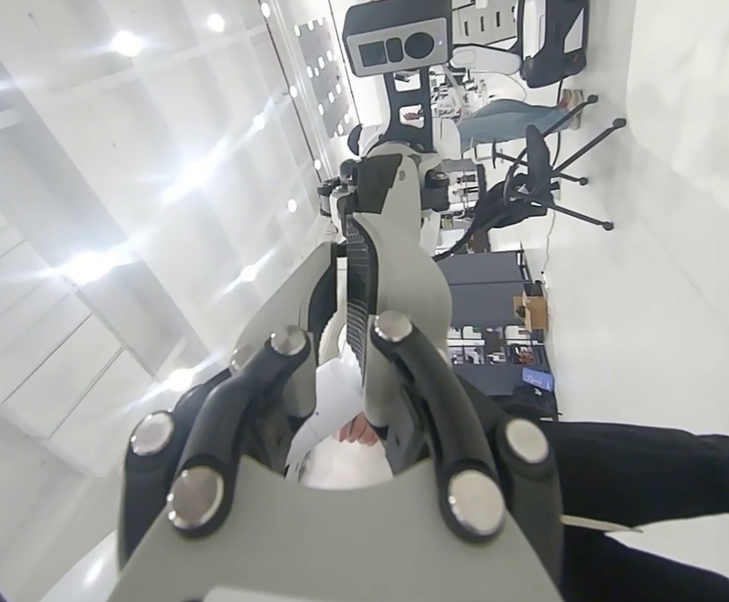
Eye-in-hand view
Operator: In this image, is the spot at pixel 545,362 over 2.8 meters away from the camera? (yes/no)
Robot: Yes.
Operator: Say the depth of the spot at pixel 589,10. (Unit: m) No need to be exact. Reply in plain English.
Robot: The camera is separated from the spot at pixel 589,10 by 2.1 meters.
Operator: depth from camera for the spot at pixel 334,287
(Unit: m) No need to be exact. Reply in plain English.
Robot: From where the picture was taken, the spot at pixel 334,287 is about 0.1 meters away.
Operator: Checking: how far is the spot at pixel 619,338 from the spot at pixel 661,403 (m)? No need to be exact. Reply in plain English.
Robot: The distance from the spot at pixel 619,338 to the spot at pixel 661,403 is 0.5 meters.
Operator: For this image, determine the depth of the spot at pixel 619,338. (Unit: m) No need to be exact. Reply in plain English.
Robot: Looking through the camera, the spot at pixel 619,338 is about 2.6 meters away.
